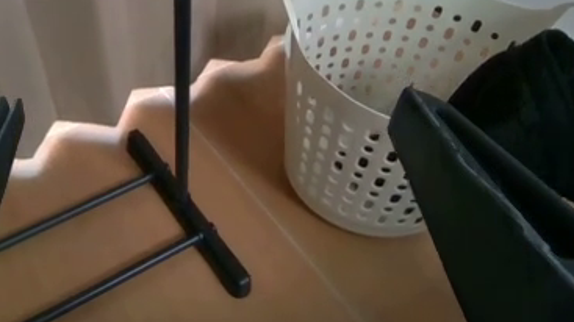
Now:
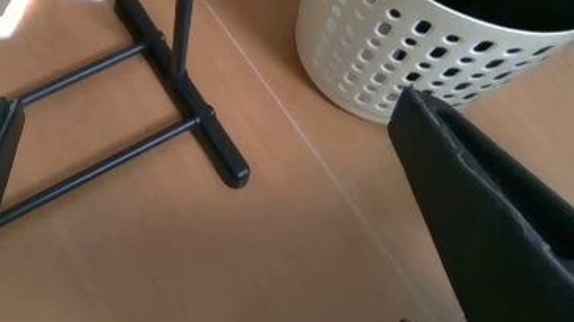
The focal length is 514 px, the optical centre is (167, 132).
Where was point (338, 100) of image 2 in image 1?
[326, 215]
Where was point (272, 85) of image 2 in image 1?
[267, 205]
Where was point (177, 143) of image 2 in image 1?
[183, 258]
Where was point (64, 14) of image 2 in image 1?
[85, 156]
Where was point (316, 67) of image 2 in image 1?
[302, 184]
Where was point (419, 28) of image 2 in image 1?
[372, 136]
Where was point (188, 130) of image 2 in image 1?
[193, 245]
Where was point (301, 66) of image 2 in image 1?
[291, 188]
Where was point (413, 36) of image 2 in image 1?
[369, 144]
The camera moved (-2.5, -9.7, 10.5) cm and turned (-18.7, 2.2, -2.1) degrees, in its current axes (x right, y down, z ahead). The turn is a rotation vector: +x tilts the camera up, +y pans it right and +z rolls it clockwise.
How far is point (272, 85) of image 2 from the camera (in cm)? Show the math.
Same point in image 1: (267, 205)
Lens distortion: small
Corrected for the turn = (267, 205) rotated by (18.7, -2.2, 2.1) degrees = (247, 39)
Shift in y = 39 - 85 = -46 px
Pixels from centre = 39 - 132 = -93 px
Depth = (focal length * move down - pixels from centre * move ahead) / shift = (514 * (-9.7) - (-93) * 10.5) / (-46) = (-4985.8 - (-976.5)) / (-46) = -4009.3 / (-46) = 87.2 cm
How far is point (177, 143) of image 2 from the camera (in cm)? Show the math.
Same point in image 1: (183, 258)
Lens distortion: small
Corrected for the turn = (183, 258) rotated by (18.7, -2.2, 2.1) degrees = (161, 88)
Shift in y = 88 - 143 = -55 px
Pixels from centre = 88 - 132 = -44 px
Depth = (focal length * move down - pixels from centre * move ahead) / shift = (514 * (-9.7) - (-44) * 10.5) / (-55) = (-4985.8 - (-462)) / (-55) = -4523.8 / (-55) = 82.3 cm
